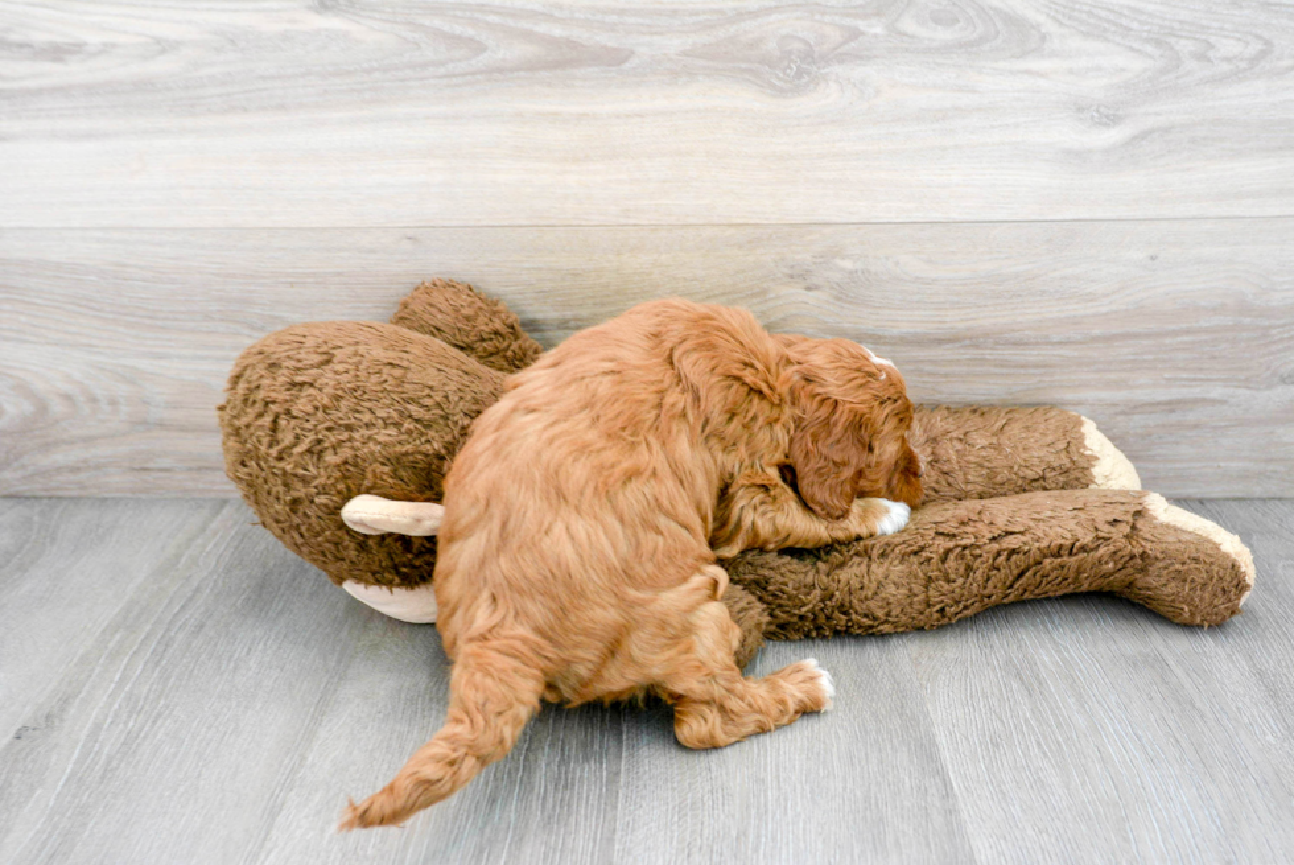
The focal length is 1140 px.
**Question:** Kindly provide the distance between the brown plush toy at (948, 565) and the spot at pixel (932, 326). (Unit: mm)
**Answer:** ~191 mm.

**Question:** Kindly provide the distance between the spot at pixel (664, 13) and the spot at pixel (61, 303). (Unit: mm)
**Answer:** ~488 mm.

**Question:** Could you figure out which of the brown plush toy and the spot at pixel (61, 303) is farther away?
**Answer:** The spot at pixel (61, 303).

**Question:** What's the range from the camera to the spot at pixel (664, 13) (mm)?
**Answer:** ~734 mm.

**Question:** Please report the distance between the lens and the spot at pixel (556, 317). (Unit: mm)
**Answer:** ~824 mm.

